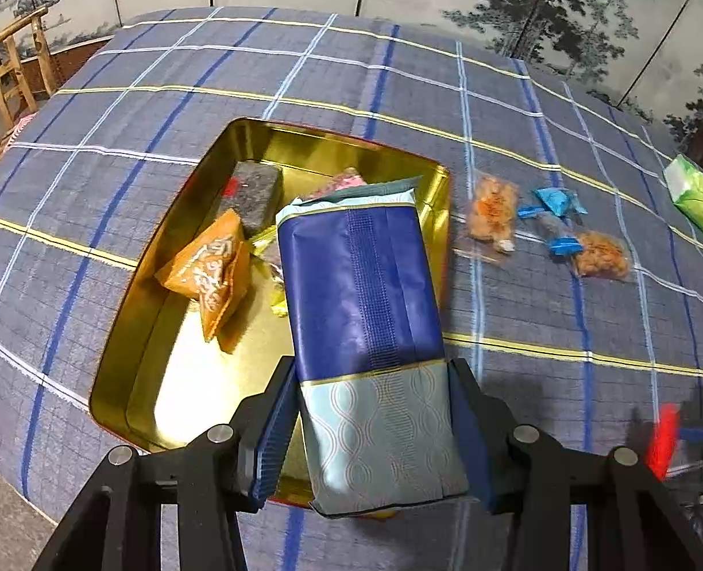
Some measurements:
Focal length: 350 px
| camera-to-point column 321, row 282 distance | 120 millimetres |
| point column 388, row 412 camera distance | 108 millimetres |
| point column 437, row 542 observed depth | 177 millimetres |
